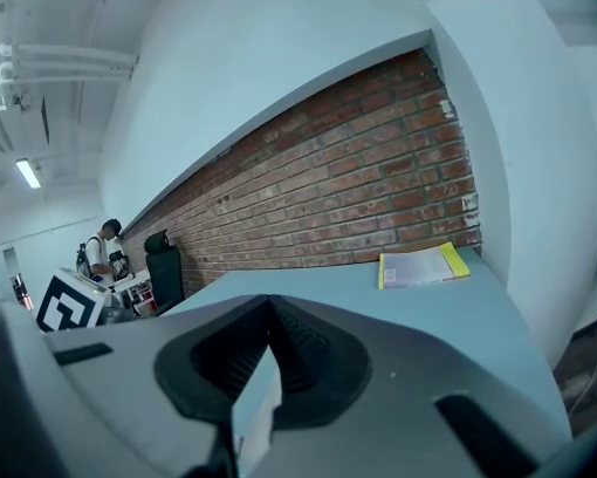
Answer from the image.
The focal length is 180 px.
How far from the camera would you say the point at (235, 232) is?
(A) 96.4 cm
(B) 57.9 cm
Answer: A
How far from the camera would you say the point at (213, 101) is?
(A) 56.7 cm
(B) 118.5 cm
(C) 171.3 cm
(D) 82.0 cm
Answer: A
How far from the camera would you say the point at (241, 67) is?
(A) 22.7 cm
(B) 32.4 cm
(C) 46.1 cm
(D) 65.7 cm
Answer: C
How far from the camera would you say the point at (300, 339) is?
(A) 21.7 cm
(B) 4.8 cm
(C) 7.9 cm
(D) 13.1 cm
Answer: C
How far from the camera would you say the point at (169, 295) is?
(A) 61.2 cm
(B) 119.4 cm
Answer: B
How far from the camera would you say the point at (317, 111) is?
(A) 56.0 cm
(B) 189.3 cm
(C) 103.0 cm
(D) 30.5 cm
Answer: A
